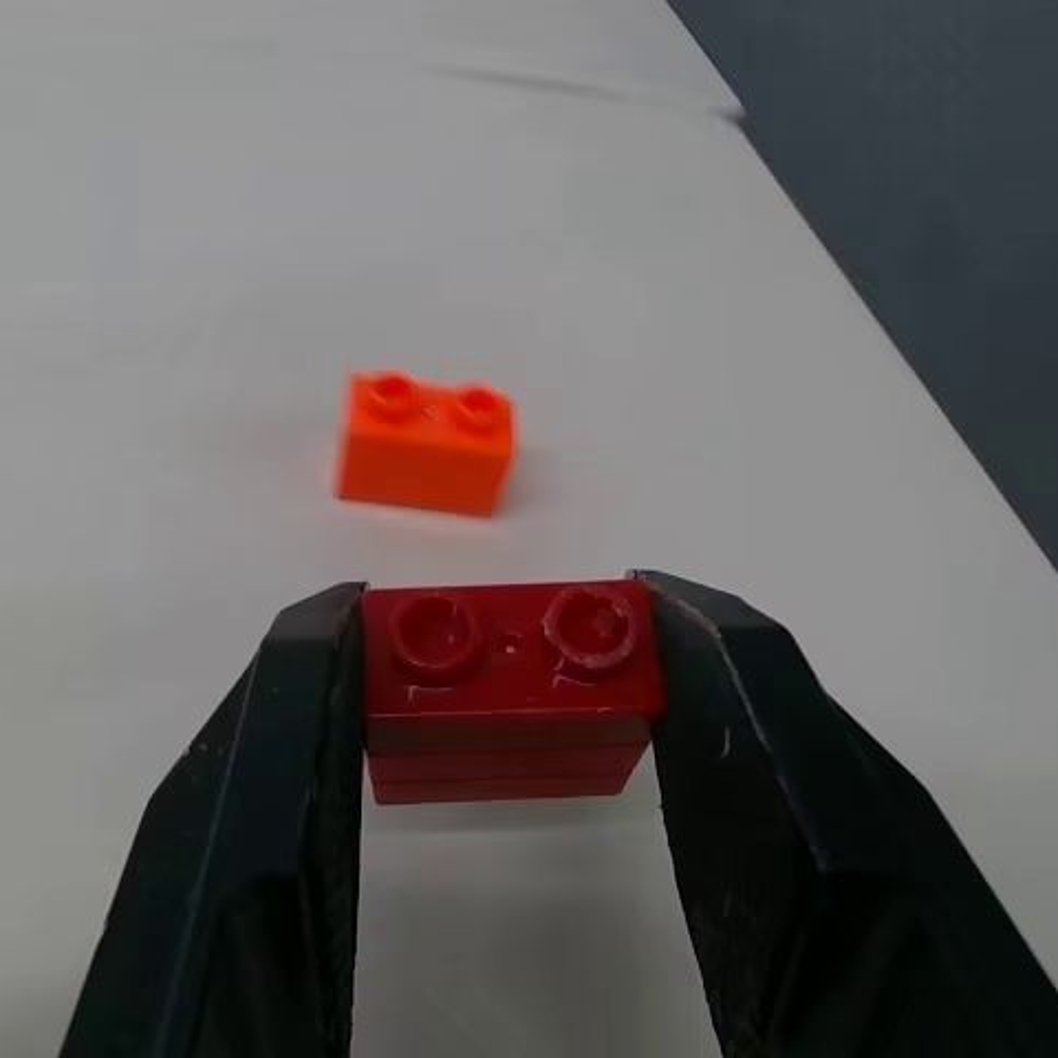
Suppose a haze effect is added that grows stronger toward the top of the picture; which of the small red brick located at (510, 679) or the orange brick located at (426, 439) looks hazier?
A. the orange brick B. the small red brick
A
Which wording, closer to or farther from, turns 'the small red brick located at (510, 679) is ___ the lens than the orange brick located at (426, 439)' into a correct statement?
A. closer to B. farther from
A
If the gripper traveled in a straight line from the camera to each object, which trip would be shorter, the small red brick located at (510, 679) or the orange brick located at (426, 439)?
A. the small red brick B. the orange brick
A
